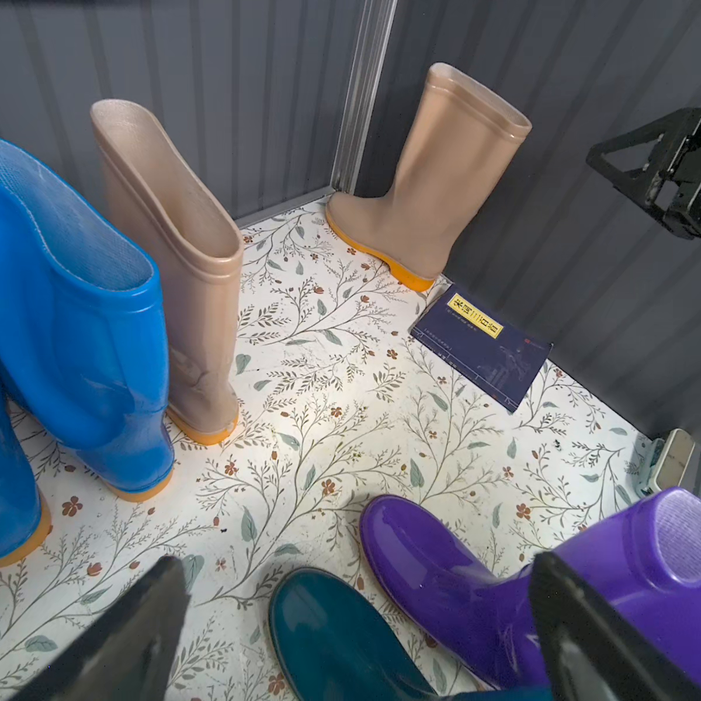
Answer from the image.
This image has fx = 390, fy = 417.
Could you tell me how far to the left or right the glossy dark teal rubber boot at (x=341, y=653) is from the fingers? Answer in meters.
left by 0.010 meters
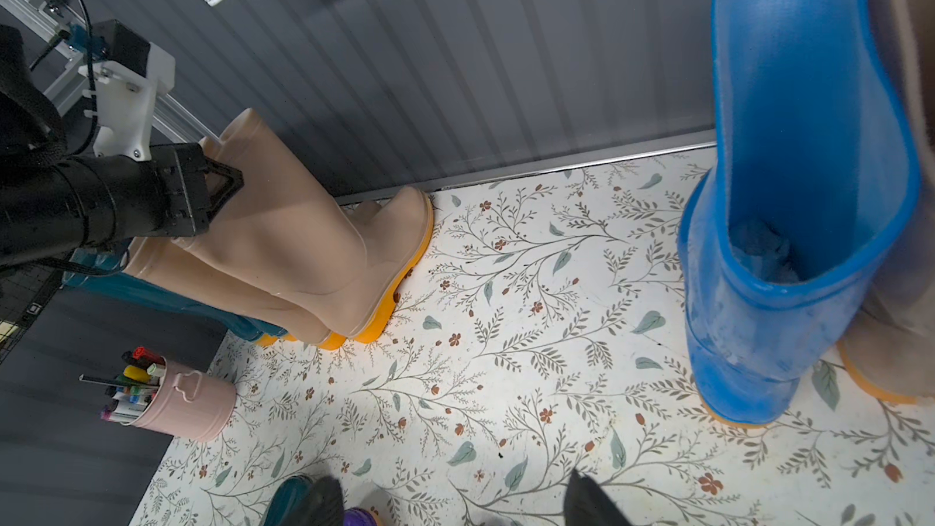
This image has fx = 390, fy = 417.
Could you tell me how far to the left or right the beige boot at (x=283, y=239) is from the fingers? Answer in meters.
left by 0.184 meters
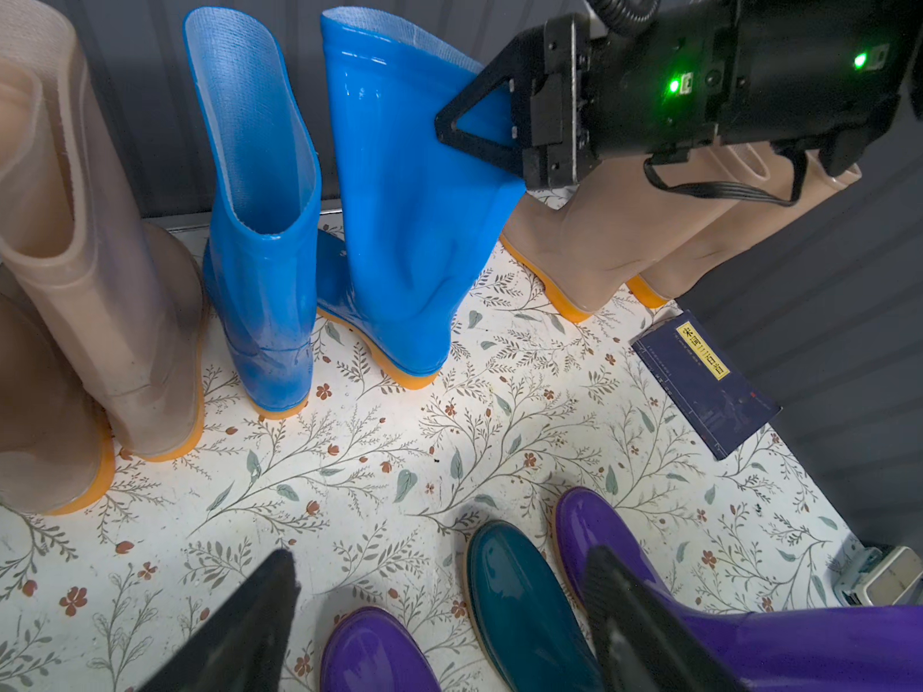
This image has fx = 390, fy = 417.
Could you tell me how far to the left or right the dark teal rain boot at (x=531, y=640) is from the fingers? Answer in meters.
right by 0.076 meters
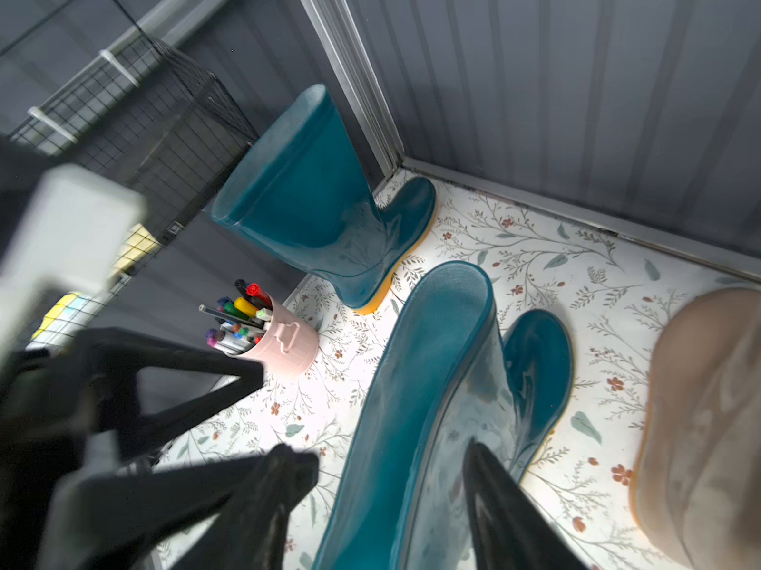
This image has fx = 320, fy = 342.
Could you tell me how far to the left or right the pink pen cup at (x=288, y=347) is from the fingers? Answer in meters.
left by 0.138 meters
